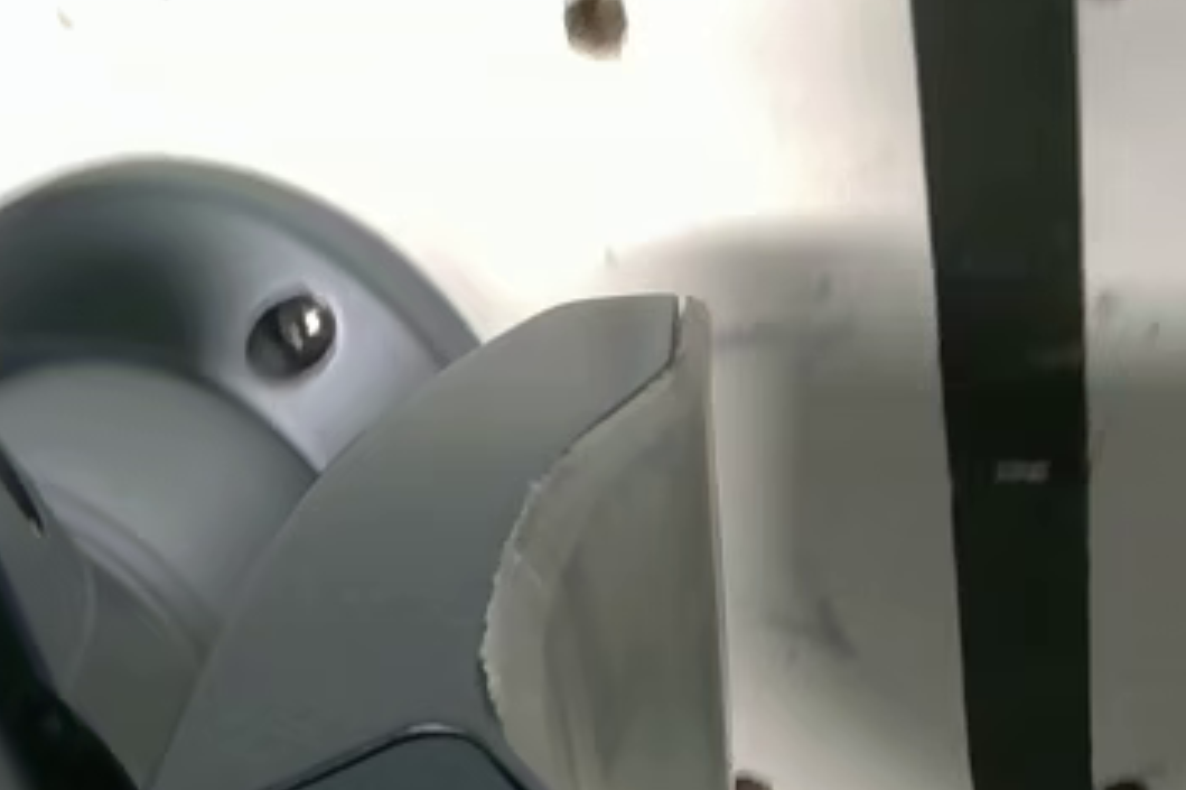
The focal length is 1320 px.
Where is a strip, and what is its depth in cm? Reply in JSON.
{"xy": [1006, 347], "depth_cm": 18.3}
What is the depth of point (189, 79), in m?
0.18
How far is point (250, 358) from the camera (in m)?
0.18
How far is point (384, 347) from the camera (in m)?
0.19
